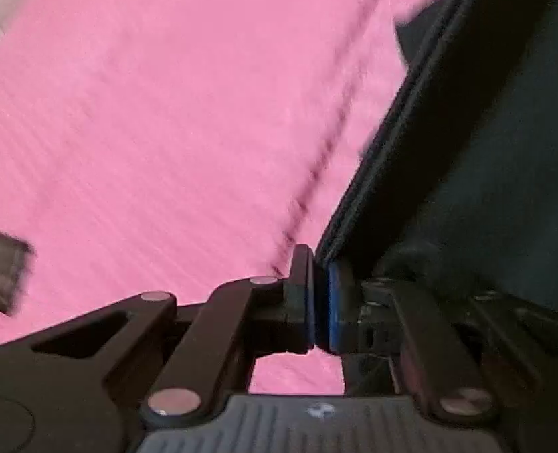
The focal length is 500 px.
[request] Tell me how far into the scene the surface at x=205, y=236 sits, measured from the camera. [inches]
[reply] About 12.2 inches.
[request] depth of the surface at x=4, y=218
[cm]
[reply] About 52.2 centimeters.
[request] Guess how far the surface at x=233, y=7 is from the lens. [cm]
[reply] About 40.5 centimeters.
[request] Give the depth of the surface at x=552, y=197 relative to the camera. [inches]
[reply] About 7.5 inches.
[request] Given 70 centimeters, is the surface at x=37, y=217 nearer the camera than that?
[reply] Yes.
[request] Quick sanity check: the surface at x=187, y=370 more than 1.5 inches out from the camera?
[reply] Yes.
